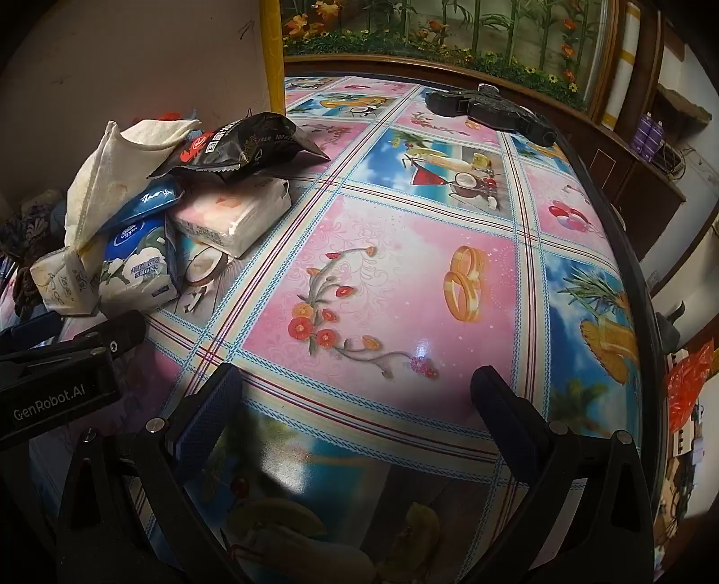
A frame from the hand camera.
Question: I'm trying to tell which is farther from the camera, the point at (419,149) or the point at (534,324).
A. the point at (534,324)
B. the point at (419,149)
Answer: B

Question: Depth to the point at (482,237), please.
A. 0.023 meters
B. 0.162 meters
C. 0.085 meters
D. 0.044 meters
Answer: B

Question: How much is the distance from the point at (327,390) to the point at (534,324)?
A. 0.216 meters
B. 0.111 meters
Answer: B

Question: Tell me which of the point at (555,409) and the point at (151,263) is more distant from the lens.
A. the point at (151,263)
B. the point at (555,409)
Answer: A

